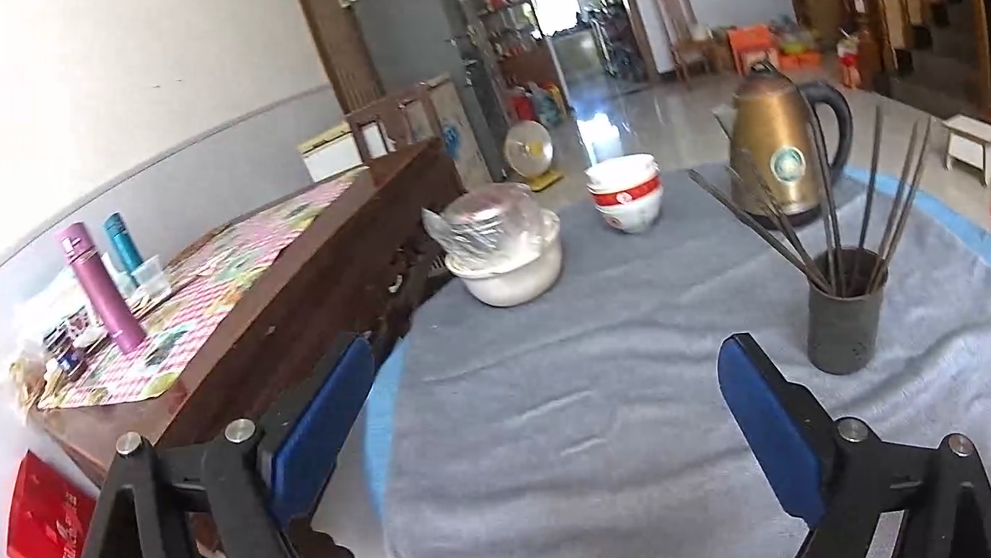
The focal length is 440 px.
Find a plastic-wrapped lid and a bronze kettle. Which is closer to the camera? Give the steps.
Plastic-wrapped lid: at (504, 252), depth ≈ 60.0 cm
Bronze kettle: at (777, 154), depth ≈ 54.1 cm
Compare the depths: 54.1 < 60.0
Closer to the camera: bronze kettle
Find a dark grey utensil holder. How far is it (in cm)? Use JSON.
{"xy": [843, 328], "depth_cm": 31.2}
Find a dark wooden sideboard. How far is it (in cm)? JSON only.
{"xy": [254, 288], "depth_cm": 49.3}
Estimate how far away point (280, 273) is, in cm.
51.3
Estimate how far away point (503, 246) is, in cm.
60.0
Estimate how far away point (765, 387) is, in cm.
9.0
